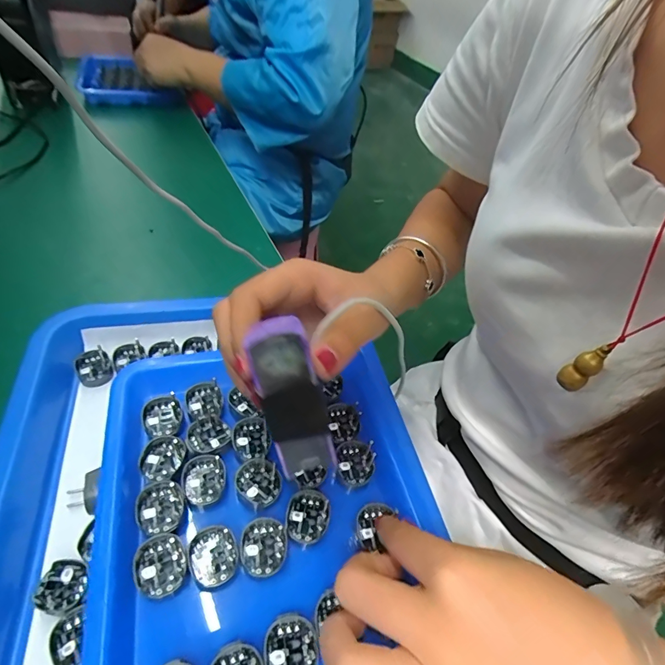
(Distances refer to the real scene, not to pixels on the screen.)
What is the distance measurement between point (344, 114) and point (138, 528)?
765 millimetres

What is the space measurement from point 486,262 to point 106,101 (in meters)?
0.78

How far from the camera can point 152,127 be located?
2.548 feet

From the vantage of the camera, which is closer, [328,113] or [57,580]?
[57,580]

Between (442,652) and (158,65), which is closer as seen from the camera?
(442,652)

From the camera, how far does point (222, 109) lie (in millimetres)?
913

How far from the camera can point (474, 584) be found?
0.15 metres

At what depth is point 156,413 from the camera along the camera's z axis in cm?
27.1

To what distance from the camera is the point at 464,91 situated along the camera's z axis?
26.1cm

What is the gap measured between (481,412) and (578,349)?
0.12 m

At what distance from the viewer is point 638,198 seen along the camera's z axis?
0.516ft

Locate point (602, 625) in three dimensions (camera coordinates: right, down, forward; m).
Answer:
(0.097, 0.106, 0.147)

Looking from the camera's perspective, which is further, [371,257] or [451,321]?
[371,257]

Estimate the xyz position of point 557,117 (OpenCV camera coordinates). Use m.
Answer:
(0.105, -0.101, 0.190)

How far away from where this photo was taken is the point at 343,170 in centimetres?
95.9

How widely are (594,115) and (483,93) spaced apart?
97 mm

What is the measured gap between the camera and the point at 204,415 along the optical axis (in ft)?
0.90

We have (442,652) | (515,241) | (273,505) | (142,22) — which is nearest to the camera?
(442,652)

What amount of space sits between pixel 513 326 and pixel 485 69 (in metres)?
0.15

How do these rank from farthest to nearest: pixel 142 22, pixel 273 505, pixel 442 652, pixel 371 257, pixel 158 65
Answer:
pixel 371 257
pixel 142 22
pixel 158 65
pixel 273 505
pixel 442 652

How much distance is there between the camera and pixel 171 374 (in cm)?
28.3

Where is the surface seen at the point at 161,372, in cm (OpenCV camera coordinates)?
(-11.8, 2.7, 28.0)

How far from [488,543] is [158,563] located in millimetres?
225
